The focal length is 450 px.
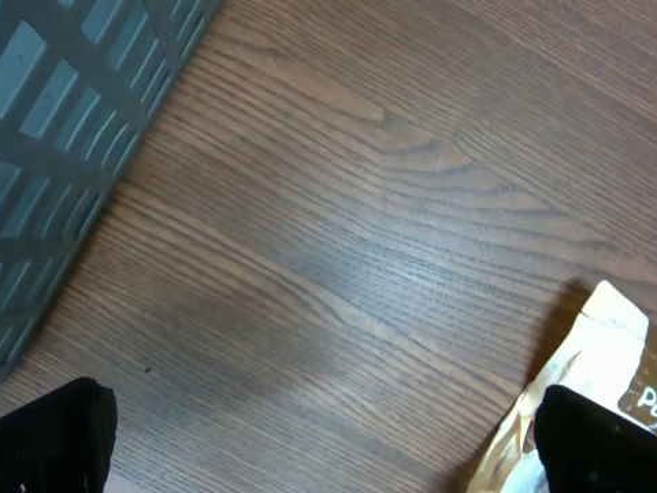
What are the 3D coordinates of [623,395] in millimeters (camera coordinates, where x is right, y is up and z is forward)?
(173, -87, 261)

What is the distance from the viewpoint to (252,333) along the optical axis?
0.282 meters

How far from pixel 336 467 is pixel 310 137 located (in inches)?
8.42

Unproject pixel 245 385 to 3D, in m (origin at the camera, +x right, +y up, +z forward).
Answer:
(-0.053, -0.088, 0.281)

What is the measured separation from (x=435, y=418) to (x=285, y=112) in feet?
0.731

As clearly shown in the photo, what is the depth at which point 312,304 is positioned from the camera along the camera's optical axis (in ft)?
0.940

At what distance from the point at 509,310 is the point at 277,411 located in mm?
168

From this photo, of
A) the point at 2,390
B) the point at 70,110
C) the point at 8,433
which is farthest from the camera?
the point at 2,390

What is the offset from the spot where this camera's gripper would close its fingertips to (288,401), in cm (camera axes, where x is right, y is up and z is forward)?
(-2.4, -6.5, 18.8)

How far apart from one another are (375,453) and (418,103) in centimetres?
23.3

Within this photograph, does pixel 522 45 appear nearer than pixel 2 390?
No

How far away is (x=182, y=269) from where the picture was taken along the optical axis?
0.914 feet

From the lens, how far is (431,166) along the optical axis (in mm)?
298

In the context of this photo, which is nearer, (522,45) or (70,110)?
(70,110)

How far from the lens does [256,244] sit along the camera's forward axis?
0.932 ft

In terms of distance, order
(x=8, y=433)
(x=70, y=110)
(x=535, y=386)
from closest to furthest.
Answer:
(x=8, y=433) < (x=70, y=110) < (x=535, y=386)

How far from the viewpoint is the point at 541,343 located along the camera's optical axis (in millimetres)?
302

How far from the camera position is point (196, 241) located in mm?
280

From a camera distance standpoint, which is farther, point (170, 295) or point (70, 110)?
point (170, 295)

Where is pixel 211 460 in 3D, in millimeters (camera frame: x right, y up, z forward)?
(-74, -135, 277)

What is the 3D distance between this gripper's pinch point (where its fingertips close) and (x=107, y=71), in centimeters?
15.6

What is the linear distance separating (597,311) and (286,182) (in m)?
0.213

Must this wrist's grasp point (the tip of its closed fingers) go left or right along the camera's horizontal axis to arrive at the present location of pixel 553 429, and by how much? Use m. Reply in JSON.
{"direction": "right", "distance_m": 0.048}

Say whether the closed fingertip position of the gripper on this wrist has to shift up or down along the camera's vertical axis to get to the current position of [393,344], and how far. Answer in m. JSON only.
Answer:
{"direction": "down", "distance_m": 0.030}

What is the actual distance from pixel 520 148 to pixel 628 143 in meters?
0.081

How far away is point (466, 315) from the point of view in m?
0.297

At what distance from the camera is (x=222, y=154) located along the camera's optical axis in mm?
284
